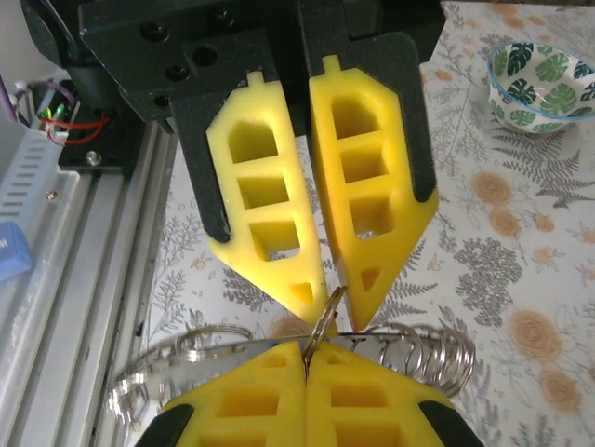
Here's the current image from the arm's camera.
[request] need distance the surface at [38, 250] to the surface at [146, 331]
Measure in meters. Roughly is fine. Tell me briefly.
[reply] I'd say 0.12 m.
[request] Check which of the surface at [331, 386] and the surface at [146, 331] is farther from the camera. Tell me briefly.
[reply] the surface at [146, 331]
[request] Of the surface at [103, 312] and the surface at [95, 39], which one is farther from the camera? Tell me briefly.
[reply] The surface at [103, 312].
